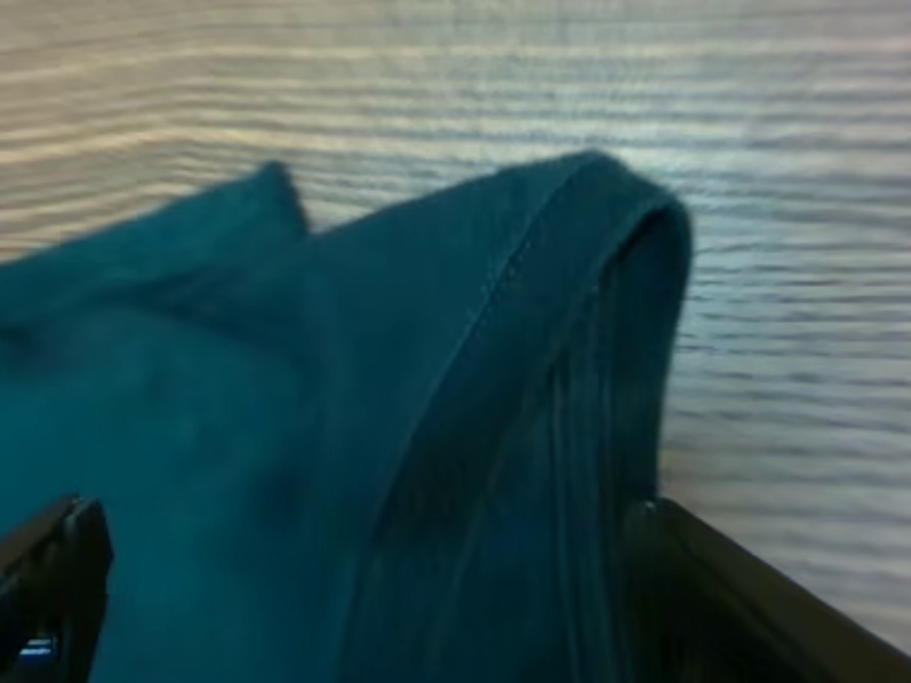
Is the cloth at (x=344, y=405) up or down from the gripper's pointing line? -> Go down.
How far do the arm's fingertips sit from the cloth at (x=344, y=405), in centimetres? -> About 6.1 cm straight-line.
